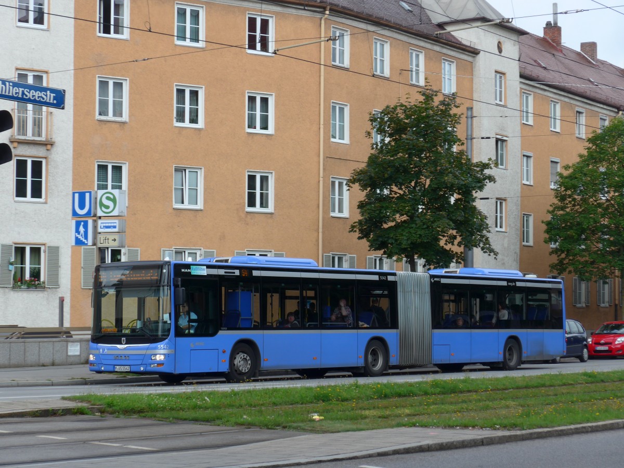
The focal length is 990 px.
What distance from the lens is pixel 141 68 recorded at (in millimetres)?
34469

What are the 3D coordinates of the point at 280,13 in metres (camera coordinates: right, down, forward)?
(-1.20, -8.37, 37.44)

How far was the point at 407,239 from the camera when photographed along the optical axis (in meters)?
32.6

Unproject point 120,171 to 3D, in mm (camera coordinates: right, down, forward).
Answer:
(-6617, -2170, 34125)

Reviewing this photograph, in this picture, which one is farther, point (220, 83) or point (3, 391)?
point (220, 83)

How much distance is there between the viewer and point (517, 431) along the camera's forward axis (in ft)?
38.3

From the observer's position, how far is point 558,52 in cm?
6025

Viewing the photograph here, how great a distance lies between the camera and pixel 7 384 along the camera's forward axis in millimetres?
20688

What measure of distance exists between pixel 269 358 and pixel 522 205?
3108 cm

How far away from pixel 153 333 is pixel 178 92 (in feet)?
54.4

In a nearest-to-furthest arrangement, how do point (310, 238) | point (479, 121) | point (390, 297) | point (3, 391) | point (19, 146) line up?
point (3, 391)
point (390, 297)
point (19, 146)
point (310, 238)
point (479, 121)

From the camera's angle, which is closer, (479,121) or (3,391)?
(3,391)

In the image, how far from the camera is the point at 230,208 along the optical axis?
36.2 metres

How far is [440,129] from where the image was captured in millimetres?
32438

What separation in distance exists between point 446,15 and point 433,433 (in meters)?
38.0

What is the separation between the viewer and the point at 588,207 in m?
47.3

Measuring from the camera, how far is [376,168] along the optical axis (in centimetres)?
3294

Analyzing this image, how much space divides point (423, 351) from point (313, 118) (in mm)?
14585

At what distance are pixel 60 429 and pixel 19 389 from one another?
772 cm

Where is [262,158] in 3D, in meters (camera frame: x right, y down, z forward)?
(-1.87, -2.85, 37.09)

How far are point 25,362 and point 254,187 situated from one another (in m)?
13.4

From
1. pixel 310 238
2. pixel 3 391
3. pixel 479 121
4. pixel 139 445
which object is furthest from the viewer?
pixel 479 121

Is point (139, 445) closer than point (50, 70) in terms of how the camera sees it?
Yes
